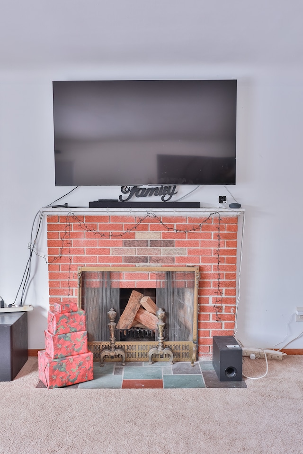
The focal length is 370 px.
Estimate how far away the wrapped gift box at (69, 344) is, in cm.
237.5
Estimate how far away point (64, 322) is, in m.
2.39
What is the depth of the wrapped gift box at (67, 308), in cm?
242.6
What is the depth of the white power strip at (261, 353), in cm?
272.5
